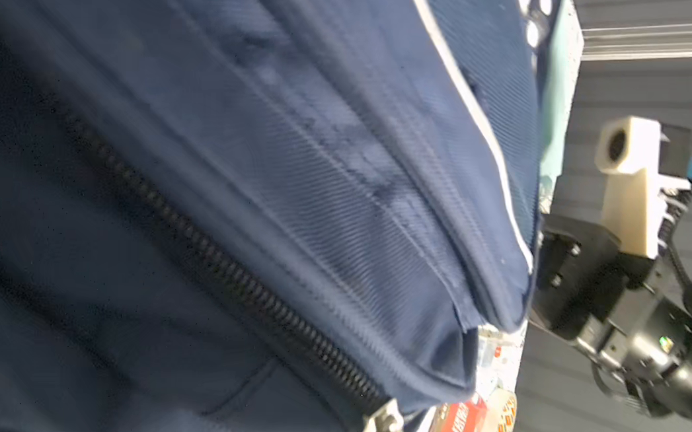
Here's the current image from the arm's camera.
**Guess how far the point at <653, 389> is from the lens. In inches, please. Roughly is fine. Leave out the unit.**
10

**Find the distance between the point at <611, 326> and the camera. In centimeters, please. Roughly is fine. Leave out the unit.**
22

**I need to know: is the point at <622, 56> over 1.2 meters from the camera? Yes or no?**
no

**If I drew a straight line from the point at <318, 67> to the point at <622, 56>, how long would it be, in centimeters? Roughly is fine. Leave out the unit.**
90

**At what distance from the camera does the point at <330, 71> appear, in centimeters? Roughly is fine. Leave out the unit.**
8

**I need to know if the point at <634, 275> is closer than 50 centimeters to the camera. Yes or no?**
yes

